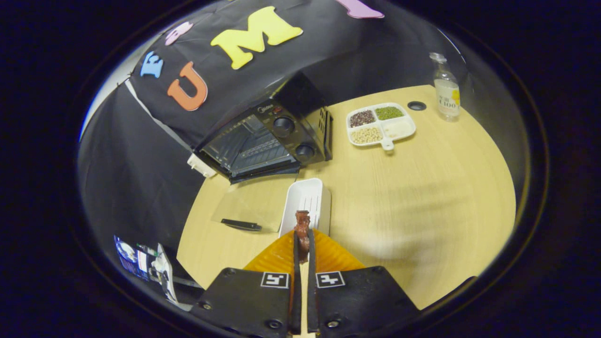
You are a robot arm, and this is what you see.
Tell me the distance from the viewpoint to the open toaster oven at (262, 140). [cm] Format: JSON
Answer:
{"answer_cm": 48.4}
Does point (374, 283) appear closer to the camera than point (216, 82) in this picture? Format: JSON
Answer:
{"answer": true}
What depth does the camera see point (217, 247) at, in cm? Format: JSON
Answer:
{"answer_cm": 35.0}
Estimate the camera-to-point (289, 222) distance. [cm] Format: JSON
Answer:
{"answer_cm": 25.1}
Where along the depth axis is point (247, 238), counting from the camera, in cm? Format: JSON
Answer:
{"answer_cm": 32.2}
